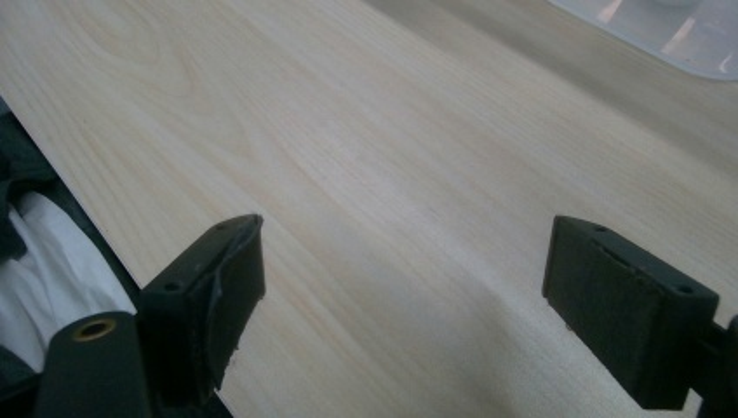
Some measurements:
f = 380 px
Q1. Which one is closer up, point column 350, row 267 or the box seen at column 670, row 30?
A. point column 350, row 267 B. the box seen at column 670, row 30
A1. A

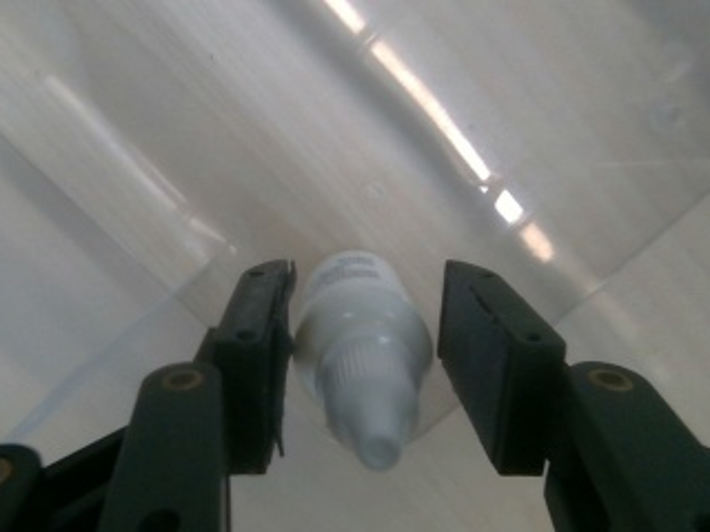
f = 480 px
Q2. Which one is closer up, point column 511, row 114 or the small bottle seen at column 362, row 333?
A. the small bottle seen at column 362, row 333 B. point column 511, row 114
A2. A

